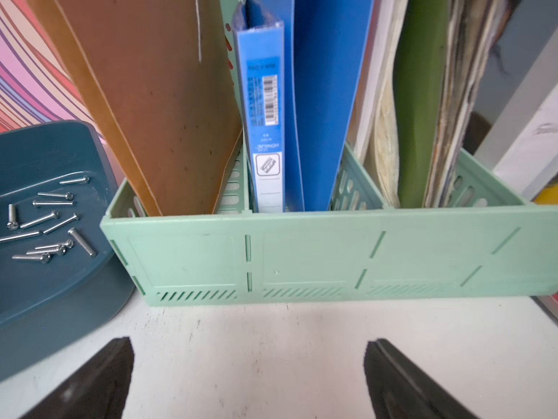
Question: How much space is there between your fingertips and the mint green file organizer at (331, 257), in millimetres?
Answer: 90 millimeters.

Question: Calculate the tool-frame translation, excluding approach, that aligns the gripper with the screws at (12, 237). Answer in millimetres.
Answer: 243 millimeters to the left and 38 millimeters down.

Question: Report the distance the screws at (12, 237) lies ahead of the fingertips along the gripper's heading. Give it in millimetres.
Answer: 142 millimeters.

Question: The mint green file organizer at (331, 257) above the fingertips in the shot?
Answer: Yes.

